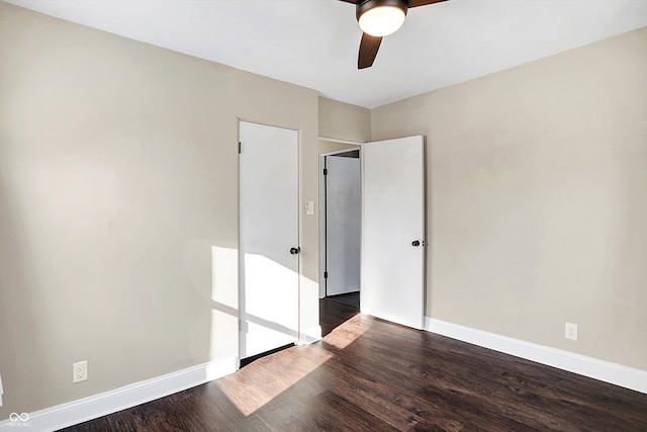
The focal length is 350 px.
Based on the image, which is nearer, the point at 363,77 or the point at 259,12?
the point at 259,12

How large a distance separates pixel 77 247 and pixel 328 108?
104 inches

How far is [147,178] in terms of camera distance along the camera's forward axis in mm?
2436

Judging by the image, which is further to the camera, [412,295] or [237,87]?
[412,295]

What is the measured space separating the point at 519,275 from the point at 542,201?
2.19ft

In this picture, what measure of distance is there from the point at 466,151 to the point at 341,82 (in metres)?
1.38

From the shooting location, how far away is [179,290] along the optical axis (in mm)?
2572

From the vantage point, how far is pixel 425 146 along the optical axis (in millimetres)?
3727

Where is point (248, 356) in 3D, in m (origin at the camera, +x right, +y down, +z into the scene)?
(-0.66, 1.22, 3.02)

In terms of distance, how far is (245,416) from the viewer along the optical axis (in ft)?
7.29

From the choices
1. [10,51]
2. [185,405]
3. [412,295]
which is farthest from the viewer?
[412,295]

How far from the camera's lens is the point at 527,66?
116 inches

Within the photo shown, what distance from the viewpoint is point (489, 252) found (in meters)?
3.24

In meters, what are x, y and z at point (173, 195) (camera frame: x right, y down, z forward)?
(-1.10, -0.15, 2.55)

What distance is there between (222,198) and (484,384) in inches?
96.6

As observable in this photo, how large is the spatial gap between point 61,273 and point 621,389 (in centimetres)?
386

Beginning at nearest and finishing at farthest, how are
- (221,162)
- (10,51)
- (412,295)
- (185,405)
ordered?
(10,51) → (185,405) → (221,162) → (412,295)

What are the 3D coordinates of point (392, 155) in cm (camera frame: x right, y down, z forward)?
(78, -68, 389)

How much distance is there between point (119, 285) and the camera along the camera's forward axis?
2.32 meters

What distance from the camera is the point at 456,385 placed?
2.57 m

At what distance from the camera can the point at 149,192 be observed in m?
2.45

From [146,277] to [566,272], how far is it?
3209mm

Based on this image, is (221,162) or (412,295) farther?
(412,295)
